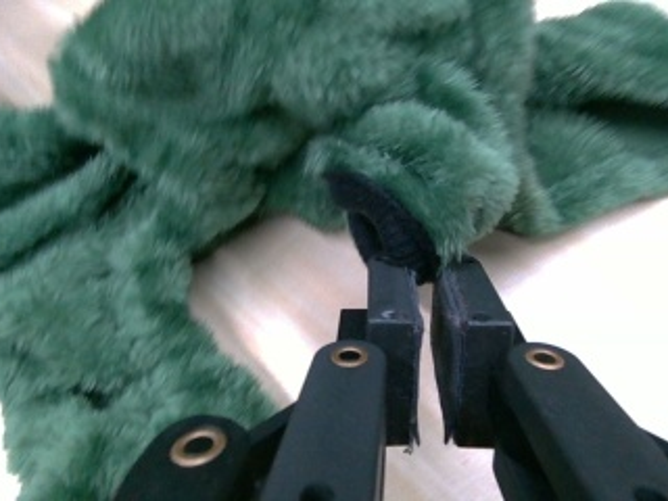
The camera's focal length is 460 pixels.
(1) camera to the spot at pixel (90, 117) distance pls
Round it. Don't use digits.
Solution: twelve centimetres
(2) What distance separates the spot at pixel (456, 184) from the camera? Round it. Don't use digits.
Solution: nine centimetres
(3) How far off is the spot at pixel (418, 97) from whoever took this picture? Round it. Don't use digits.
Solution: nine centimetres
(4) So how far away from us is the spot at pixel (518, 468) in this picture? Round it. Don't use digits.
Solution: six centimetres
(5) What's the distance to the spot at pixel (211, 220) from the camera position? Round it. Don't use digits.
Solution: fourteen centimetres
